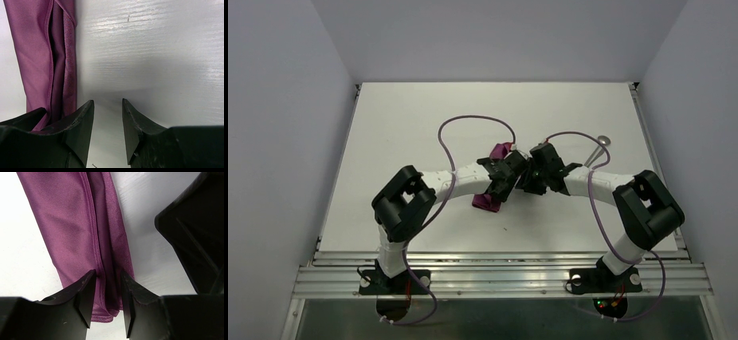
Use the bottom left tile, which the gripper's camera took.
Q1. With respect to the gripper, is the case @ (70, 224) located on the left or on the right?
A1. left

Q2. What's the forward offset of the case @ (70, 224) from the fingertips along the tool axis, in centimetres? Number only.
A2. 3.7

